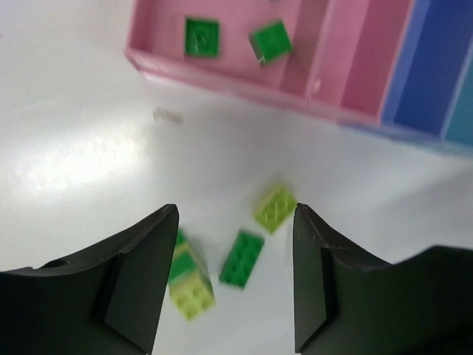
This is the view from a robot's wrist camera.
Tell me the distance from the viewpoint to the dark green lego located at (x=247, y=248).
Its depth is about 328 mm.
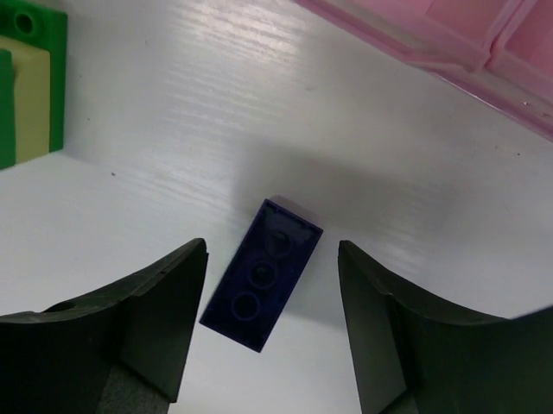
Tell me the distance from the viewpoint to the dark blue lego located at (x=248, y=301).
Its depth is about 159 mm.
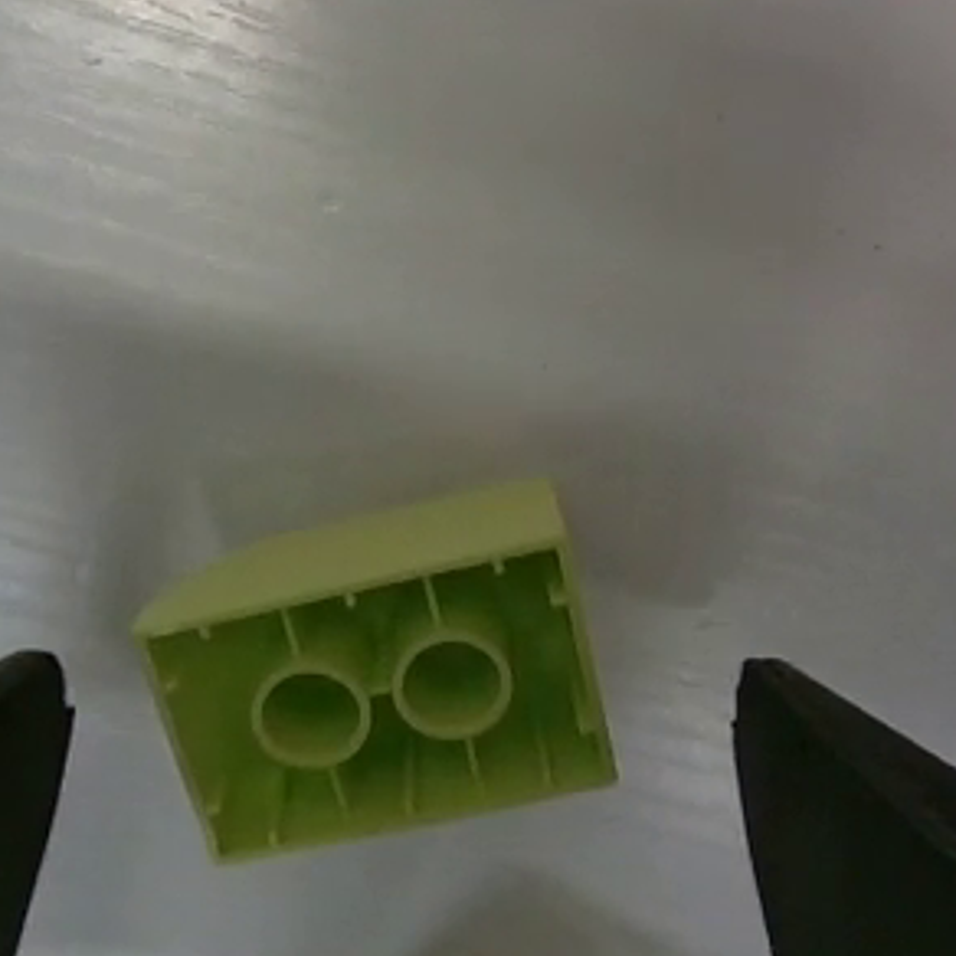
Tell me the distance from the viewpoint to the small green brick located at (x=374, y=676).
Its depth is about 142 mm.
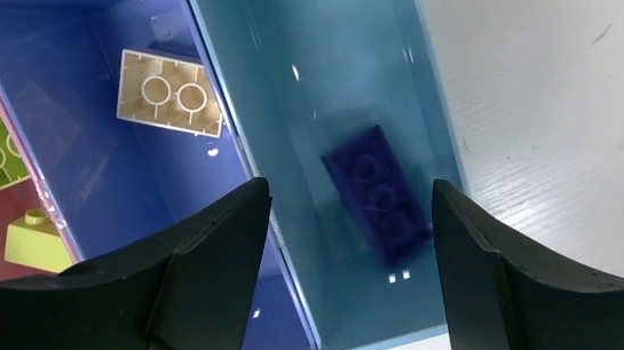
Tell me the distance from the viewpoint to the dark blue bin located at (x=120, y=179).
Its depth is about 203 mm.
